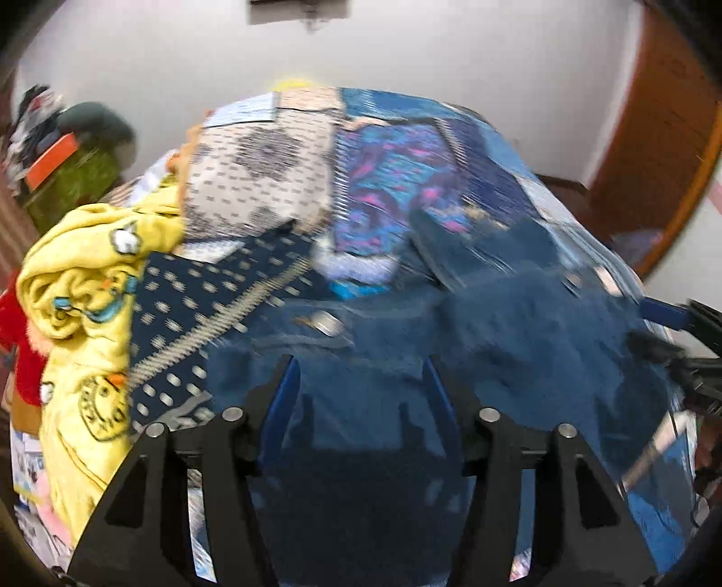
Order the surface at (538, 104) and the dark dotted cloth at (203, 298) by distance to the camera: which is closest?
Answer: The nearer one is the dark dotted cloth at (203, 298).
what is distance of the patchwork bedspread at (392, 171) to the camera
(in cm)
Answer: I'd say 38.2 cm.
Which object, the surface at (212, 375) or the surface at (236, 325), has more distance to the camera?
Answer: Probably the surface at (236, 325).
